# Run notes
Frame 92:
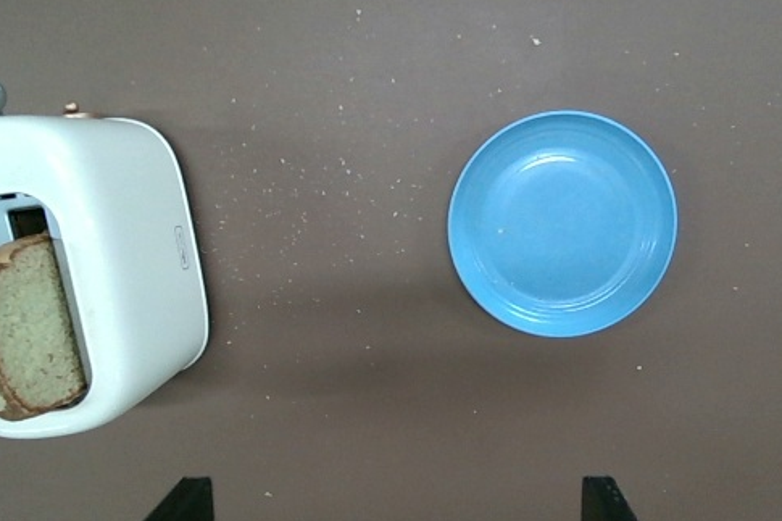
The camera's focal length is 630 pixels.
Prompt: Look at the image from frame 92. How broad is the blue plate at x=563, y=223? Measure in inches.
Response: Around 7.8 inches, I'd say.

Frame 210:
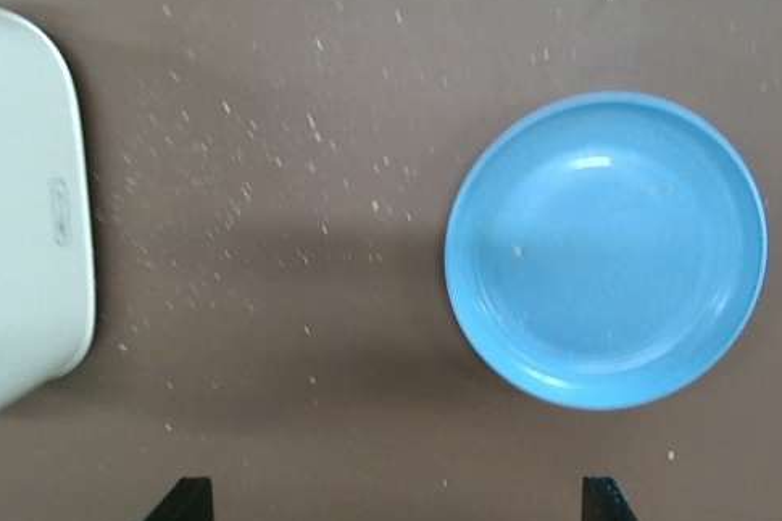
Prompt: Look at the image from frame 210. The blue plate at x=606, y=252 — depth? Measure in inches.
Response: Roughly 15.8 inches from the viewpoint.

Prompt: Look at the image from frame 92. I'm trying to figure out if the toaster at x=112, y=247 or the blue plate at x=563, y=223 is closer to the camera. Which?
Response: Looks like the toaster.

